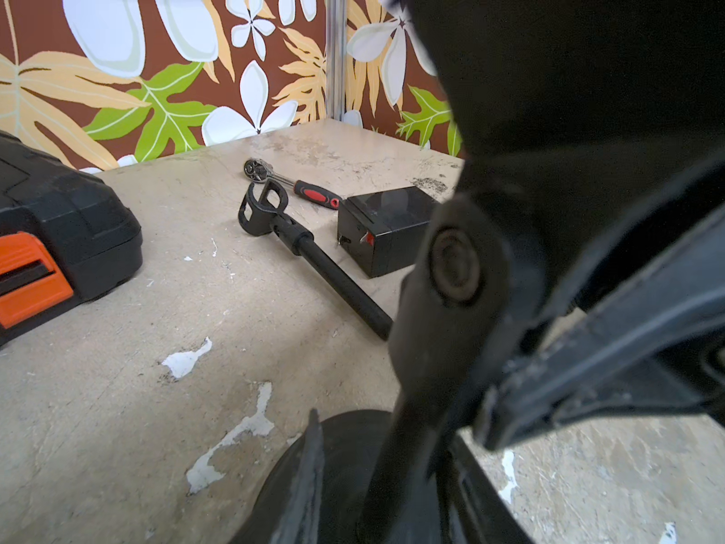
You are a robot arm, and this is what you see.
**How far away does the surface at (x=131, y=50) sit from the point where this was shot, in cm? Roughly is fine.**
42

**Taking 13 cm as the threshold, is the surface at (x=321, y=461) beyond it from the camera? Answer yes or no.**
no

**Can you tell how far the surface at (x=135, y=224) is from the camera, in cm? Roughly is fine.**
25

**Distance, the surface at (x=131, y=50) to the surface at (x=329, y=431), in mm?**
525

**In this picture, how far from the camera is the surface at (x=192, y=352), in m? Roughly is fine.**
0.22

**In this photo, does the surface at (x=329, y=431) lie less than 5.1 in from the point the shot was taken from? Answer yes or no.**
no

